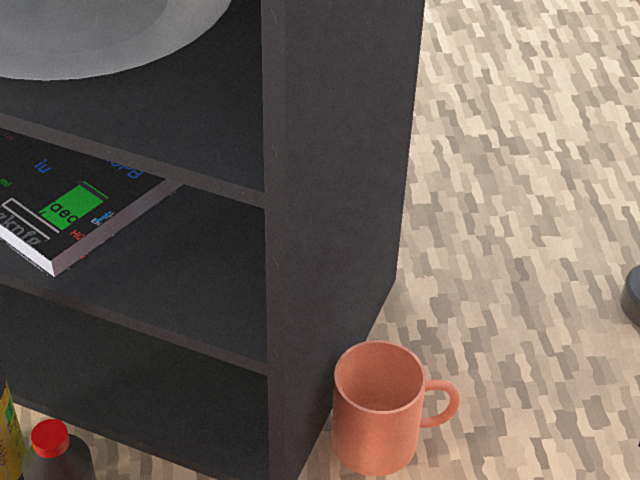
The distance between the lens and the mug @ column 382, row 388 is 1.098 m.
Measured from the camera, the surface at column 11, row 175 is 1.009 m away.
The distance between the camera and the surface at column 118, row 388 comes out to 1.111 m.
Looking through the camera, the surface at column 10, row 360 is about 1.132 m away.
